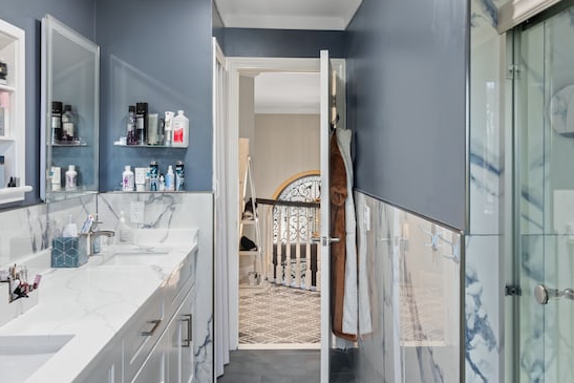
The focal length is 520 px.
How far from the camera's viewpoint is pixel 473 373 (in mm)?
1524

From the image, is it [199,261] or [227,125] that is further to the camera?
[227,125]

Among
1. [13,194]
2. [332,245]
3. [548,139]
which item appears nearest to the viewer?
[548,139]

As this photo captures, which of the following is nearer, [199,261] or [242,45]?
[199,261]

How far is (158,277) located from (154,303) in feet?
0.52

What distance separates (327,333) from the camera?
3.14m

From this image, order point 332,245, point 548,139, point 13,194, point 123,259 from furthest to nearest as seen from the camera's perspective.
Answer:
1. point 332,245
2. point 123,259
3. point 13,194
4. point 548,139

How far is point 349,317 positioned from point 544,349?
1.90m

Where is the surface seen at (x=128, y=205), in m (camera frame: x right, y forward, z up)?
(-0.93, 3.06, -0.08)

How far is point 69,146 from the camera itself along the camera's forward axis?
261 centimetres

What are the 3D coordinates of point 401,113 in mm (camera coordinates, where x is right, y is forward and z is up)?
(496, 2218, 336)

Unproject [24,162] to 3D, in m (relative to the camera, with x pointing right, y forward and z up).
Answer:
(-1.11, 2.21, 0.13)

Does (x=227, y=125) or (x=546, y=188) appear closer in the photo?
(x=546, y=188)

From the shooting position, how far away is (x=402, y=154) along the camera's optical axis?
86.6 inches

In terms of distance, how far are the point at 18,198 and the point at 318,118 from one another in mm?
7914

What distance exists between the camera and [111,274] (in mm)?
2265

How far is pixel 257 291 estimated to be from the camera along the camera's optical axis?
561 cm

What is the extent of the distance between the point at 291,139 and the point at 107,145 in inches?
282

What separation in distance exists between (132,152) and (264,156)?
7.04 metres

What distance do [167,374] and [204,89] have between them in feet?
5.24

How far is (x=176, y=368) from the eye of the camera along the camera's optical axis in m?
2.55

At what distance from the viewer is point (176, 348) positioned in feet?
8.50

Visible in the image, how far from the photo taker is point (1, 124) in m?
2.02
